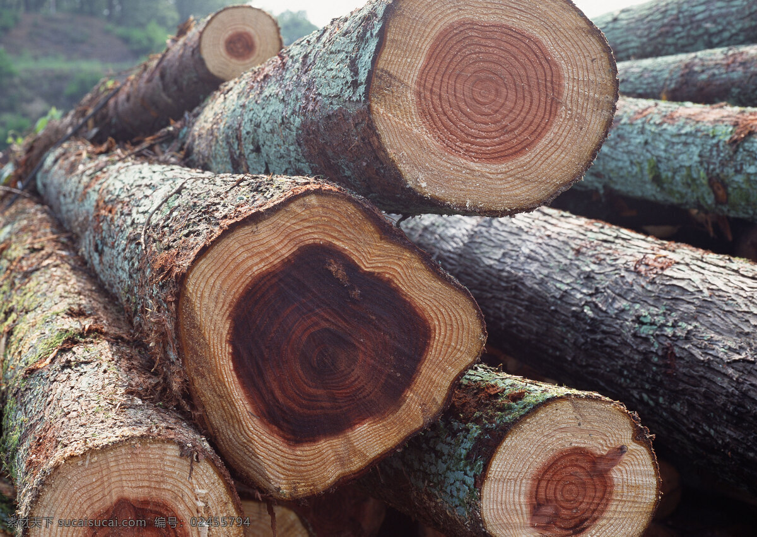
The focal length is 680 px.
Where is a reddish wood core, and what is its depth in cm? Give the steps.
Location: (324, 344)
Opposite edges: (231, 352), (430, 334)
Size in the image = √((430 - 231)² + (352 - 334)²) = 200 px
True size ≈ 20.0 cm
Distance from the camera = focal length × true size / size in the image = 680 × 20.0 / 200 = 68.0 cm
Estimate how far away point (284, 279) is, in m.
0.662
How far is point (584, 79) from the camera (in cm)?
74.8
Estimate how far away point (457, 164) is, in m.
0.714
